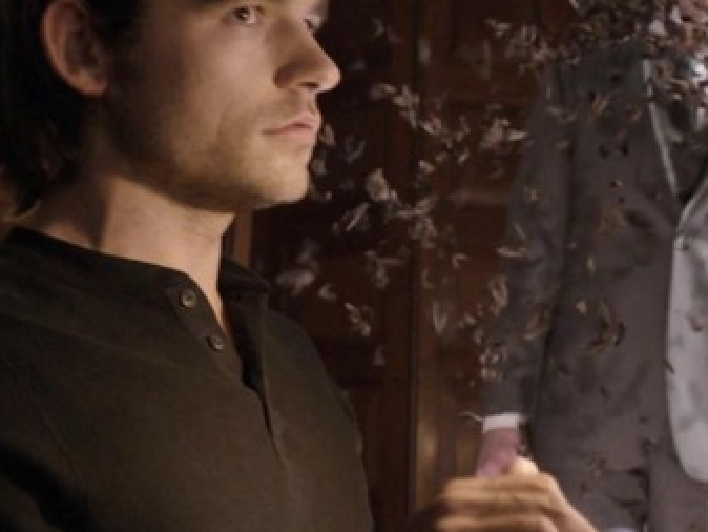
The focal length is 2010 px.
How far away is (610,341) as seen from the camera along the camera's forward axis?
10.5 ft

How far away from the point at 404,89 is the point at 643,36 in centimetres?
237

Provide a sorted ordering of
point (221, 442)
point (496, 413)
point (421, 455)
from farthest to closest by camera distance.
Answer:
1. point (421, 455)
2. point (496, 413)
3. point (221, 442)

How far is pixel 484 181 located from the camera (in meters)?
5.81

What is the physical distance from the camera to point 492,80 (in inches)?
230

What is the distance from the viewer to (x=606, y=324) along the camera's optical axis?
3.20 metres

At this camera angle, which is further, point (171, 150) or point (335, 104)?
point (335, 104)

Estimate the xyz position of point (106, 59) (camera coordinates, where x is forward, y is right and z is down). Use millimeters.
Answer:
(1290, -156, -130)

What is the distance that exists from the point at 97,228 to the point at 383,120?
4535 millimetres

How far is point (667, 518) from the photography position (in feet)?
10.3

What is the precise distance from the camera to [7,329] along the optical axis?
3.71ft

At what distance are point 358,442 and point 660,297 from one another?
186 centimetres

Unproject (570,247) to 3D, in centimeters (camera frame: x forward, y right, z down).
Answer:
(322, 35, -3)

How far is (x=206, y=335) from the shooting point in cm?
124

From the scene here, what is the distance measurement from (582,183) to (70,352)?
2172 millimetres

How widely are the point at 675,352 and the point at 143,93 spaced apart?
2.02m

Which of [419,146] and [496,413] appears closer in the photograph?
[496,413]

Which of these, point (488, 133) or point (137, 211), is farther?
point (488, 133)

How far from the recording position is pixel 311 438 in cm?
131

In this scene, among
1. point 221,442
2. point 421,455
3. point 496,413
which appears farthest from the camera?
point 421,455

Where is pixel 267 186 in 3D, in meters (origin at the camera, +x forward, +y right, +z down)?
(1.27, -0.05, -0.05)

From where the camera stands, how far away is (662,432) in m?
3.14

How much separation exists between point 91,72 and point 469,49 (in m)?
4.58
